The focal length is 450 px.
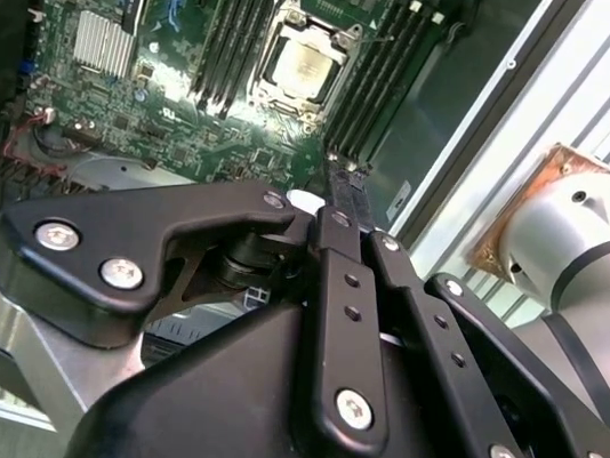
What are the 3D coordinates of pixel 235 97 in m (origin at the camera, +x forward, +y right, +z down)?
(0.396, -0.061, -0.116)

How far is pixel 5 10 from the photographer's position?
0.31 m

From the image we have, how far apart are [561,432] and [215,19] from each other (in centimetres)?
36.4

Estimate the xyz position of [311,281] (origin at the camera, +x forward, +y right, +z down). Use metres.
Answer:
(0.095, 0.001, 0.011)

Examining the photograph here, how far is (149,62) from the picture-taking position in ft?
1.25

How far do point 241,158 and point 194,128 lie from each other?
0.05 metres

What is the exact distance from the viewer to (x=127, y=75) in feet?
1.26

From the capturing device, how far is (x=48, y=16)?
36.1 centimetres

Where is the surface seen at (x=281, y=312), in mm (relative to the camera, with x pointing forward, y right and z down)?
(86, -4, 16)

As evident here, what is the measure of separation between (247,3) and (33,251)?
1.123 ft

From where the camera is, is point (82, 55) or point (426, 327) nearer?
point (426, 327)

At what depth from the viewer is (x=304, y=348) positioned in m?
0.08

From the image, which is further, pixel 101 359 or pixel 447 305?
pixel 447 305

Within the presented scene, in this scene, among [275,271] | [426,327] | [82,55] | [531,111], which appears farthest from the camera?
[531,111]

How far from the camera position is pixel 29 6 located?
35.4 centimetres

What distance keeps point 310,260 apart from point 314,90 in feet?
1.01

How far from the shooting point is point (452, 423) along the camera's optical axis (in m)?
0.07

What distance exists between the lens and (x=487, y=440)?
0.07 metres

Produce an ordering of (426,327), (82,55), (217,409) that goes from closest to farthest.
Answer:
(217,409) → (426,327) → (82,55)

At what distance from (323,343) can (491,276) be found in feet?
1.65

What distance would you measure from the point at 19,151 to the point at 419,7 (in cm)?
37.8

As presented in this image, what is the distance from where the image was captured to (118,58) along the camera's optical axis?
14.64 inches

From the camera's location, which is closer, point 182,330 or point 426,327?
point 426,327
